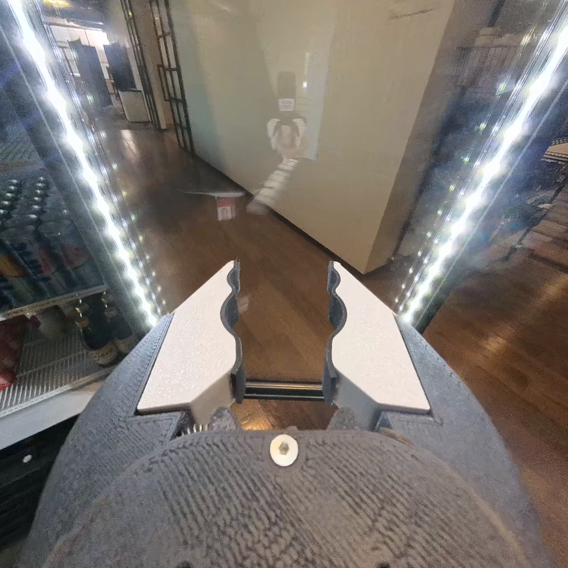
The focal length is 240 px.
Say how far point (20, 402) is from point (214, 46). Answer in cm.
Close to 291.1 cm.
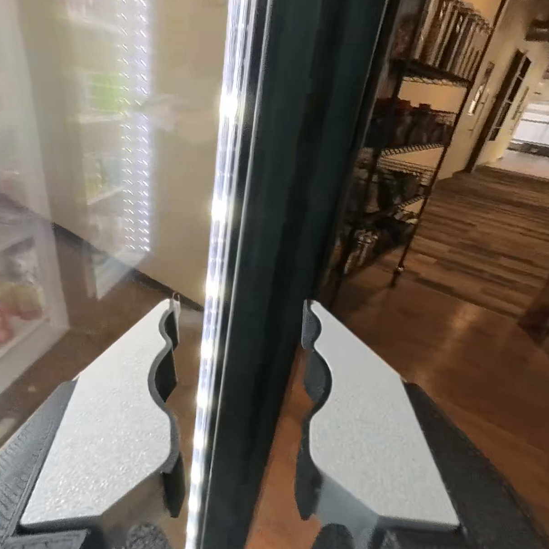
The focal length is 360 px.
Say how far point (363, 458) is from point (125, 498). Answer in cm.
Close to 4.6 cm.
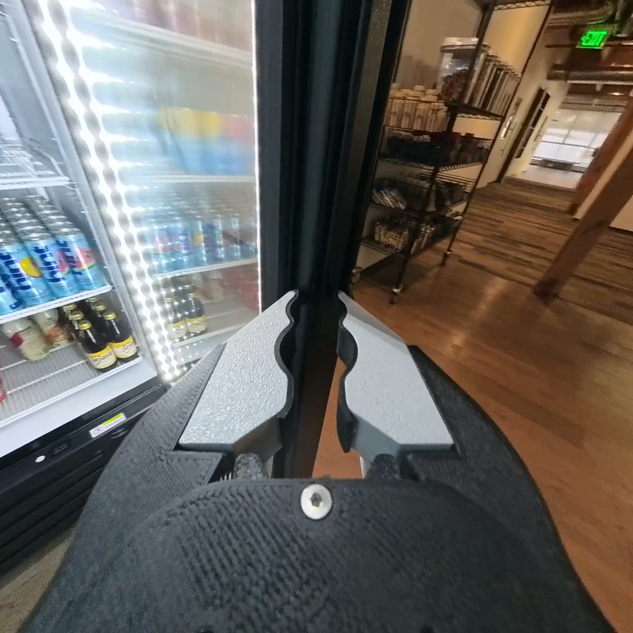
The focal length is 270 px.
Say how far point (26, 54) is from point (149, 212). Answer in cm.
Close to 30.5 cm.
